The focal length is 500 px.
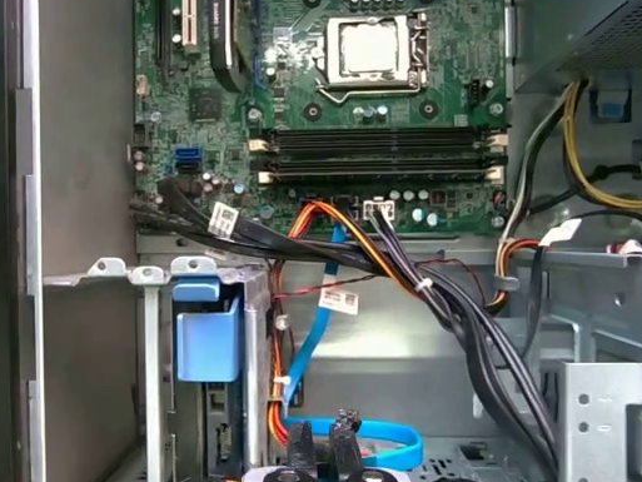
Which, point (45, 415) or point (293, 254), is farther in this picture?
point (293, 254)

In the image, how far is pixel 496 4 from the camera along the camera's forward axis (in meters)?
0.327

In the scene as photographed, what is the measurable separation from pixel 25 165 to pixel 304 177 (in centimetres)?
16.7

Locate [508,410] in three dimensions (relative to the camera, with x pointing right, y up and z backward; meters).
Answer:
(0.082, -0.074, -0.220)

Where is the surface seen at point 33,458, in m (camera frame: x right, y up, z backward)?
(-0.107, -0.081, -0.175)

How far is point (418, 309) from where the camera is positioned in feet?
1.129

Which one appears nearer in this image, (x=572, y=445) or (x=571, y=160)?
(x=572, y=445)

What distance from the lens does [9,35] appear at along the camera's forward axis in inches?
6.75

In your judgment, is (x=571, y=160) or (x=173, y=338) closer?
(x=173, y=338)

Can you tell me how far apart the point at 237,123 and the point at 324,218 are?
3.44 inches

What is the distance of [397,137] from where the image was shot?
0.320m

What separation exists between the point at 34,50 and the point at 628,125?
346mm

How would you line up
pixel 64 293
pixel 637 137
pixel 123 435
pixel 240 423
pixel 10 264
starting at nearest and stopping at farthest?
pixel 10 264 < pixel 240 423 < pixel 64 293 < pixel 123 435 < pixel 637 137

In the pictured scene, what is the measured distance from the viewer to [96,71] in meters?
0.275

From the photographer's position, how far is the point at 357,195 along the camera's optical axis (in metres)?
0.320

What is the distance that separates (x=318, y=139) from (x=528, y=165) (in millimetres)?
135

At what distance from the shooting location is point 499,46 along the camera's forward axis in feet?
1.073

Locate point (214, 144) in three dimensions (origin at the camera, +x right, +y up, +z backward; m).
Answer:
(-0.070, 0.063, -0.325)

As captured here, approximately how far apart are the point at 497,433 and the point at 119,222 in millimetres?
287

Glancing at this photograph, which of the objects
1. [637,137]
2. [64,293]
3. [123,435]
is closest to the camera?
[64,293]

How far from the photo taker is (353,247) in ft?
0.929

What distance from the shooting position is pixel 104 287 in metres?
0.286

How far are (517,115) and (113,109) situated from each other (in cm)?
26.0
